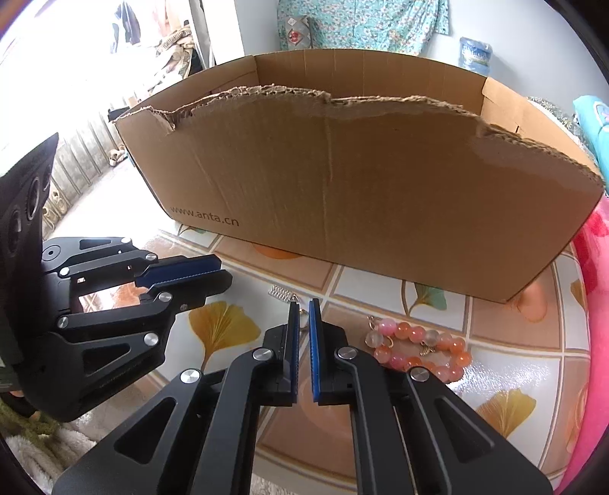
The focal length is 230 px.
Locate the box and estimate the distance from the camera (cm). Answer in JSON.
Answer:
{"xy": [362, 190], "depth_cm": 10.2}

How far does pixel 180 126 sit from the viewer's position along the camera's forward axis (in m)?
0.099

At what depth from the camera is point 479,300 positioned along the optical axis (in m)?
0.127

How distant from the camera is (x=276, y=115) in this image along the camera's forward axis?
0.084 meters

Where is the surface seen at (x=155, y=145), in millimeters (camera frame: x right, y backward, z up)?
(-92, -116, 68)

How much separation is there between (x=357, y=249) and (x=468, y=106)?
0.242 metres

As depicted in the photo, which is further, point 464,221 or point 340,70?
point 340,70

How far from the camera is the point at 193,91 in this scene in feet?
0.543

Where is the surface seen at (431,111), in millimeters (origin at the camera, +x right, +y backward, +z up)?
(45, -61, 49)

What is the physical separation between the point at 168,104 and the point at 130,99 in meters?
1.585

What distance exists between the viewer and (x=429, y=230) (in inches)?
4.10

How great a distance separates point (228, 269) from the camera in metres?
0.162

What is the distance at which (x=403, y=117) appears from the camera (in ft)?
0.223

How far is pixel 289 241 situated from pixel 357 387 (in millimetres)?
106

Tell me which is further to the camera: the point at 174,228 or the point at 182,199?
the point at 174,228

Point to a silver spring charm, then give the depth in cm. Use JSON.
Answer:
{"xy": [279, 292], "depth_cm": 14.7}

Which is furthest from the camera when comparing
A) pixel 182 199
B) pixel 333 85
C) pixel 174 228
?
pixel 333 85

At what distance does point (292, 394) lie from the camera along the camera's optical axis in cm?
6.8

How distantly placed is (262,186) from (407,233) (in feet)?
0.264
